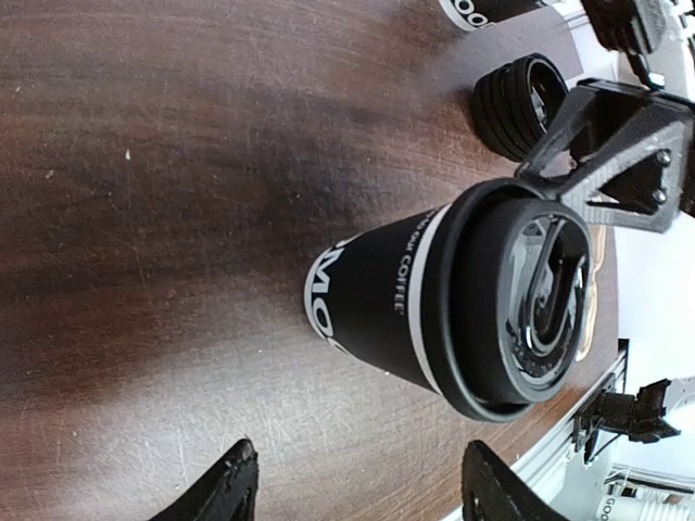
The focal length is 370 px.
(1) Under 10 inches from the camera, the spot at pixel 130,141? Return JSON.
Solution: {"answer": true}
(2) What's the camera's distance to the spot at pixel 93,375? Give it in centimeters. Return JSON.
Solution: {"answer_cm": 13.1}
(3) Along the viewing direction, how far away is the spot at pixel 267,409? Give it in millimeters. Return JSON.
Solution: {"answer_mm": 182}
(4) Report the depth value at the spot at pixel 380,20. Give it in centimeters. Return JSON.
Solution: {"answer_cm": 24.0}
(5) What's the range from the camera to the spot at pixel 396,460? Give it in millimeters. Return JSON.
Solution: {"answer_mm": 234}
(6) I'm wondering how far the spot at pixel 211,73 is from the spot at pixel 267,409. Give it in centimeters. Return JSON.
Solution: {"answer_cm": 18.4}
